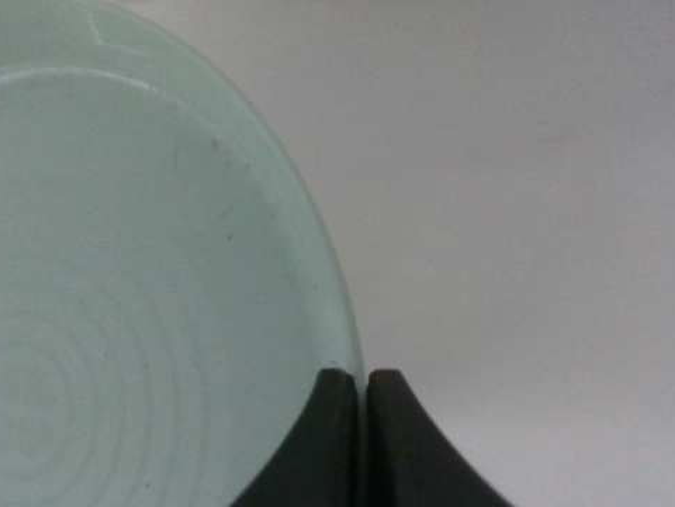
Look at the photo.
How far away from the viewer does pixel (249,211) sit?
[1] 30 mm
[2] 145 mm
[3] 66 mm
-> [2] 145 mm
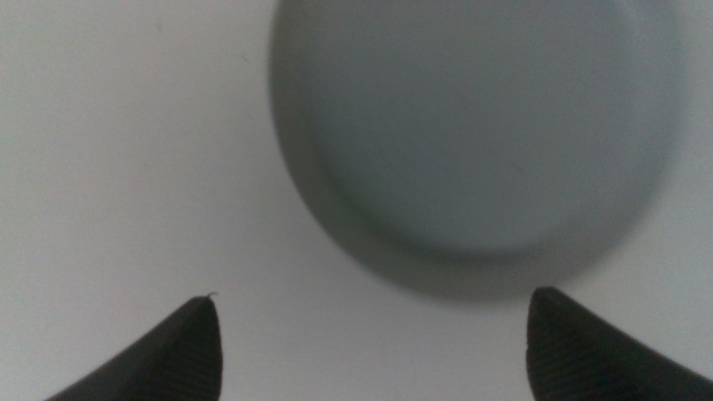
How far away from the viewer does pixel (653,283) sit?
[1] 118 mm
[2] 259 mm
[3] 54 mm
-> [2] 259 mm
